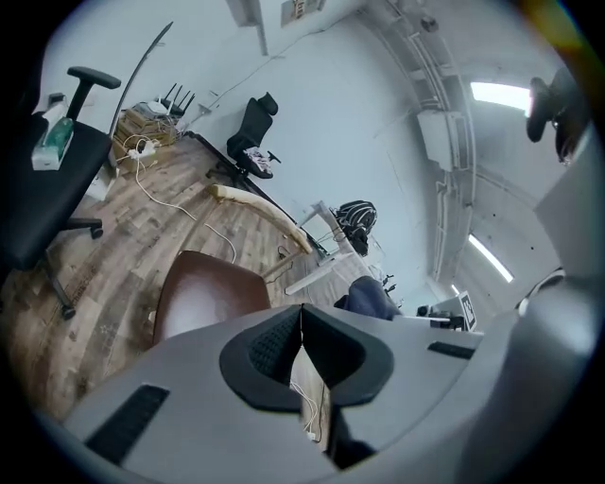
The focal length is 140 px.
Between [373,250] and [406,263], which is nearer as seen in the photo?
[373,250]

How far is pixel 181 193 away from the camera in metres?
0.948

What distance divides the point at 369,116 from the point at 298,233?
7.789 feet

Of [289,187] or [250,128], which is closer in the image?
[250,128]

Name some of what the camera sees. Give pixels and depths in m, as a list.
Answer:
- seat (204, 297): 0.350 m

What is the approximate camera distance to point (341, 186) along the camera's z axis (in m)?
2.314

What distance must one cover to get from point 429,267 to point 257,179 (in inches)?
258.34

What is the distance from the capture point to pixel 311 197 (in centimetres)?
238.4

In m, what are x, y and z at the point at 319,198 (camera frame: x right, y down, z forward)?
(0.336, -0.671, 2.418)

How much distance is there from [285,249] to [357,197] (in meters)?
1.648

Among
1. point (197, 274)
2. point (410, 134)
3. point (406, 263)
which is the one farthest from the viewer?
point (406, 263)

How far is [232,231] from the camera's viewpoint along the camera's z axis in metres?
1.236

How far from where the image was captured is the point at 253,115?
1298mm

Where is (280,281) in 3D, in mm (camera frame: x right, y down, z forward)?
(-203, 438, 1385)

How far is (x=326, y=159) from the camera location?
2.019 meters

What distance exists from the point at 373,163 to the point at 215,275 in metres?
2.648

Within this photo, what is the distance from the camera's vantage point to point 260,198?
0.403 meters

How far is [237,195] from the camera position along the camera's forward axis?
33.4cm
